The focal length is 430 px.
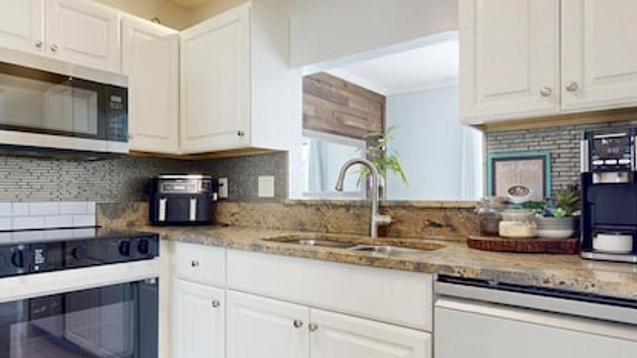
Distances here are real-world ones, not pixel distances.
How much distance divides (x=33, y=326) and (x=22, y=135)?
2.63ft

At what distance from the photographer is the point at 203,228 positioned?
2401 millimetres

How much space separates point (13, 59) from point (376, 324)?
5.94 ft

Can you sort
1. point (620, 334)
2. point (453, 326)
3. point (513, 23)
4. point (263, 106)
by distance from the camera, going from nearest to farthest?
point (620, 334), point (453, 326), point (513, 23), point (263, 106)

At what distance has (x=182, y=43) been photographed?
252 centimetres

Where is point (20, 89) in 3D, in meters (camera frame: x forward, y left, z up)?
(1.78, 1.29, 0.39)

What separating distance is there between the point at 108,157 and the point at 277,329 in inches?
50.2

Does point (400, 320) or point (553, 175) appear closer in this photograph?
point (400, 320)

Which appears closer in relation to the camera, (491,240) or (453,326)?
(453,326)

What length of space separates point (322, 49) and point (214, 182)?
1048 mm

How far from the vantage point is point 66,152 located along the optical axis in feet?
6.38

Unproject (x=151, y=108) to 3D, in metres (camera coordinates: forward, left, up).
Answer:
(2.36, 0.94, 0.40)

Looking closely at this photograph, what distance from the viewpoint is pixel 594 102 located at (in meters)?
1.35

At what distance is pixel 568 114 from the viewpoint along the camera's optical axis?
4.75 feet

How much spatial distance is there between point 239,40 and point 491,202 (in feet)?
4.77

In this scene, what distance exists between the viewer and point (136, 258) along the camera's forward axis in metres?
1.92

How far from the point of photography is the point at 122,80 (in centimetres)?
213

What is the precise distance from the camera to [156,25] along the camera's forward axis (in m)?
2.40

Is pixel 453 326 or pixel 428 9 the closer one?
pixel 453 326

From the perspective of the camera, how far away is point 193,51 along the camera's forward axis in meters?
2.46

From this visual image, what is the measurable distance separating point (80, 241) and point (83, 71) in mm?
826

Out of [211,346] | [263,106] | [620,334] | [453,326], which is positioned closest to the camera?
[620,334]

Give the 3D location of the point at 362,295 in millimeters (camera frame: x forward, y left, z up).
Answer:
(1413, -138, -382)
